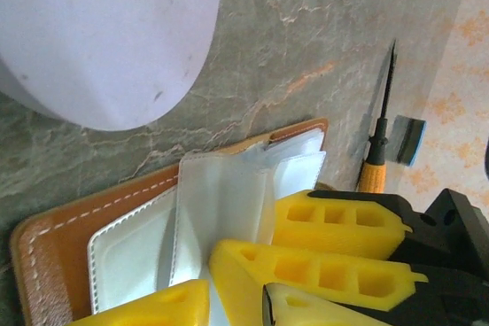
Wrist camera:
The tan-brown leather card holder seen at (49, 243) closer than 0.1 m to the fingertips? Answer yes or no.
Yes.
